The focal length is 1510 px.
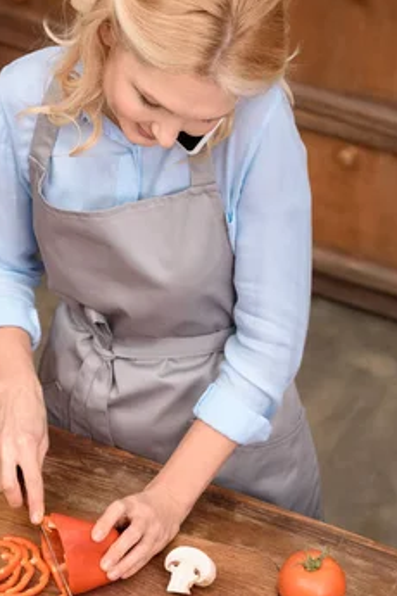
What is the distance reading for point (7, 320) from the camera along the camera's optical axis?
2241 millimetres

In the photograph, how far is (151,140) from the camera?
2010 millimetres

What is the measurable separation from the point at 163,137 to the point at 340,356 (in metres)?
2.14

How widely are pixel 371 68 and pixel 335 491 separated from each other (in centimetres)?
101

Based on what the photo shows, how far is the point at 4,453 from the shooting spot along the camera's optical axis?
80.5 inches

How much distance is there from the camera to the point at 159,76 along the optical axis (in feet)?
6.12

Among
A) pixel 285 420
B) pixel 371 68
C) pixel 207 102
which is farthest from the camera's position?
pixel 371 68

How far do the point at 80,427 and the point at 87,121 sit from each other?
0.57 m

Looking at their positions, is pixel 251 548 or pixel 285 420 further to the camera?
pixel 285 420

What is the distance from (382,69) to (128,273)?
1.60 m

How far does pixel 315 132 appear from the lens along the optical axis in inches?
150

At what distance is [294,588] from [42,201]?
665 millimetres

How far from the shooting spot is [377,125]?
12.1ft

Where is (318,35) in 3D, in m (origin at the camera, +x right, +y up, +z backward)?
(0.28, 0.62, -3.63)

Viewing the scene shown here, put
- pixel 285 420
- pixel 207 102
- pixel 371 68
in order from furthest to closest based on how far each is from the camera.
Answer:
pixel 371 68 > pixel 285 420 > pixel 207 102

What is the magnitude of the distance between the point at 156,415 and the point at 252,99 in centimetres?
58

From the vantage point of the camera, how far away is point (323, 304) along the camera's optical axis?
415cm

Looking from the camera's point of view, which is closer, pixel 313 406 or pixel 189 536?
pixel 189 536

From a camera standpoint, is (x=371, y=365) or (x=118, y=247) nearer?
(x=118, y=247)

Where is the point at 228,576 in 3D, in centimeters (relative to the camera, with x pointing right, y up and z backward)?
(4, -37, -200)

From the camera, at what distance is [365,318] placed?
162 inches

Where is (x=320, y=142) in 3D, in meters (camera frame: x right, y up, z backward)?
(0.31, 0.39, -3.83)

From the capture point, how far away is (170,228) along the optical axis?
215cm
